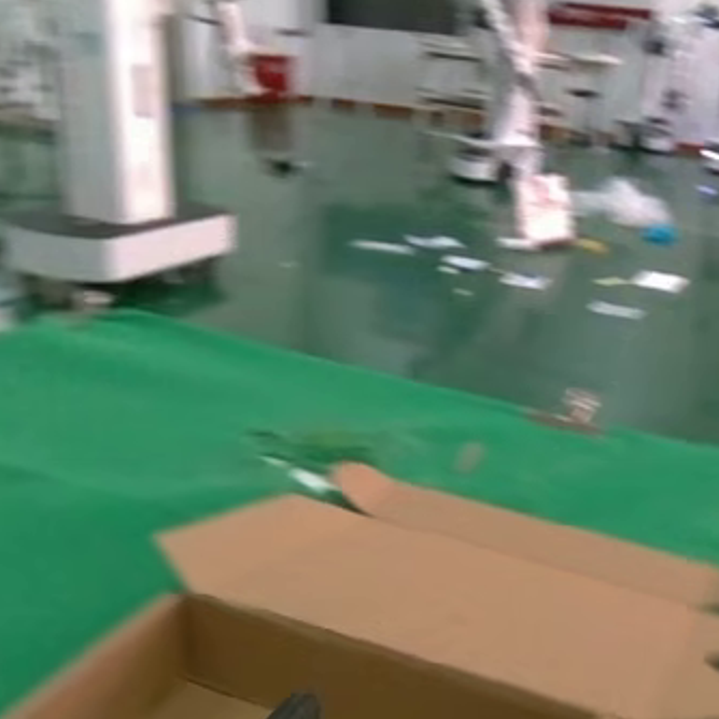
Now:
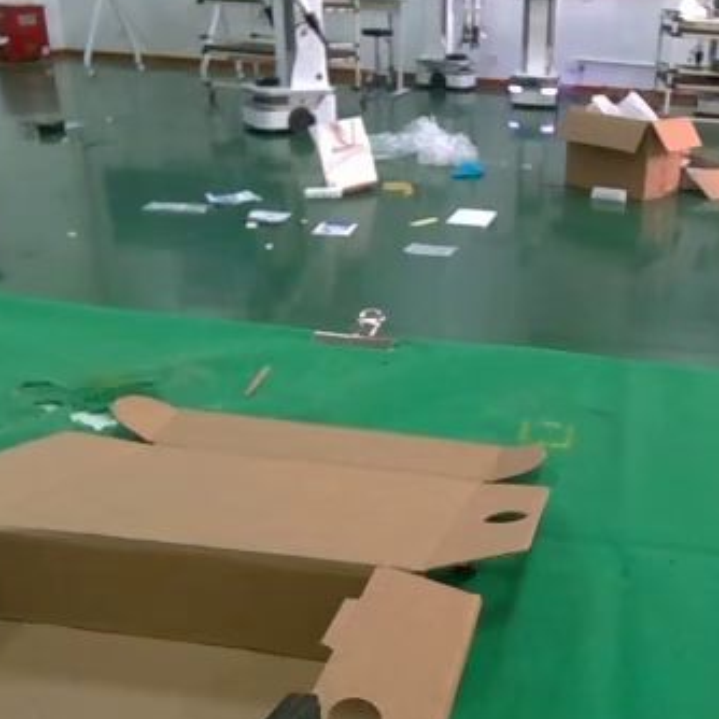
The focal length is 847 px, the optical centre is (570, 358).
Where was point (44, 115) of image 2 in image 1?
[281, 153]
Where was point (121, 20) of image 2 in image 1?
[357, 72]
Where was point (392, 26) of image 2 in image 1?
[598, 88]
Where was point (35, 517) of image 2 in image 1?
[263, 595]
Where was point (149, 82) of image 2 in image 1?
[372, 129]
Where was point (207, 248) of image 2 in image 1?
[403, 286]
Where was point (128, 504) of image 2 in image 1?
[347, 590]
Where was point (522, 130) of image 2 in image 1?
[715, 196]
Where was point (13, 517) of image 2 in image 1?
[244, 592]
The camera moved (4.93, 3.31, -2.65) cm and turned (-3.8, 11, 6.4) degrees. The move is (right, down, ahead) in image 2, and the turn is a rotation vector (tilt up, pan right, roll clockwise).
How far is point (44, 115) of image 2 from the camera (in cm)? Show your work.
Match in image 1: (281, 153)
Lens distortion: too large to triangulate
Depth by eye ≈ 457.8 cm
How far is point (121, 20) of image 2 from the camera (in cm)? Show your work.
Match in image 1: (357, 72)
Lens distortion: small
Without the rotation = (357, 72) rotated by (3.8, -11, -6.4) degrees = (127, 21)
Parallax in x = 127 − 121 = 6 px, too small to triangulate
Depth by eye ≈ 559.8 cm
